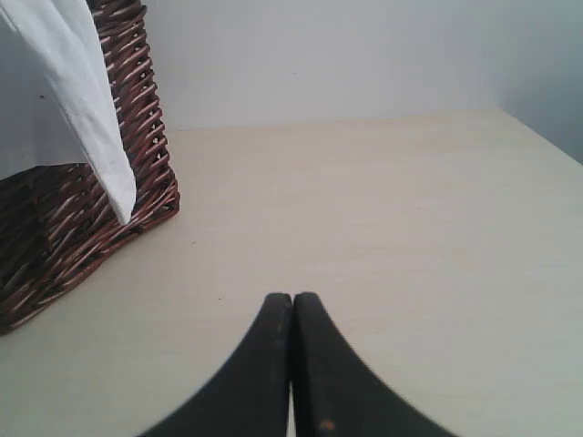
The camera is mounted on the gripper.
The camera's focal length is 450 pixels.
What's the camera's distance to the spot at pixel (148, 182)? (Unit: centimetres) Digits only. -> 45.2
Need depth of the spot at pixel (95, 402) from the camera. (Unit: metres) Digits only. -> 0.304
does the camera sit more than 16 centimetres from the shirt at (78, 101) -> Yes.
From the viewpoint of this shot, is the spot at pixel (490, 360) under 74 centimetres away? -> Yes.
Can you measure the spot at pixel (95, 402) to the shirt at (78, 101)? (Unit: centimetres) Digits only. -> 19.8
